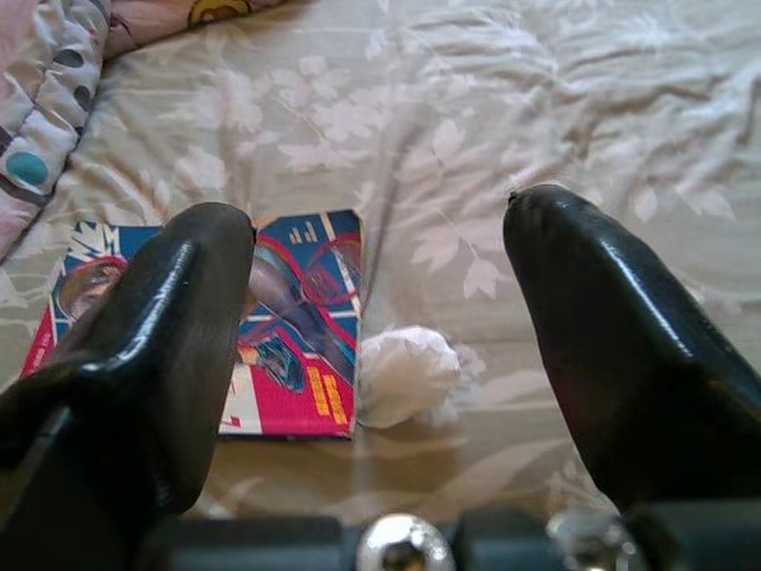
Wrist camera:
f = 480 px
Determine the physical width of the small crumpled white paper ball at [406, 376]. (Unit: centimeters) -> 6.0 centimeters
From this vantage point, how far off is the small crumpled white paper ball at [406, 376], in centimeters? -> 28.0 centimeters
